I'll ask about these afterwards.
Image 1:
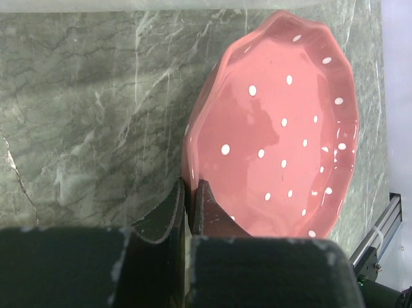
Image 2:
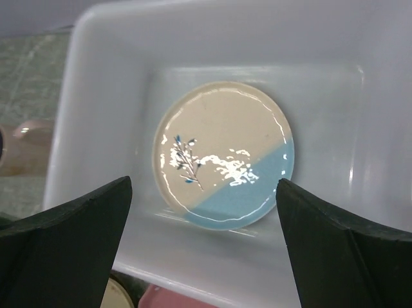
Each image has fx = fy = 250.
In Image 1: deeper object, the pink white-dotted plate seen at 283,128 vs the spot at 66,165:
The pink white-dotted plate seen at 283,128
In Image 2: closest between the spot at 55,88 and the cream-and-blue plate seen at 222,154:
The cream-and-blue plate seen at 222,154
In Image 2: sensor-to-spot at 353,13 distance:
9.3 inches
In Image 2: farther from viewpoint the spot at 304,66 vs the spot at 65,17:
The spot at 65,17
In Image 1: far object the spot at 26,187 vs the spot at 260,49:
The spot at 260,49
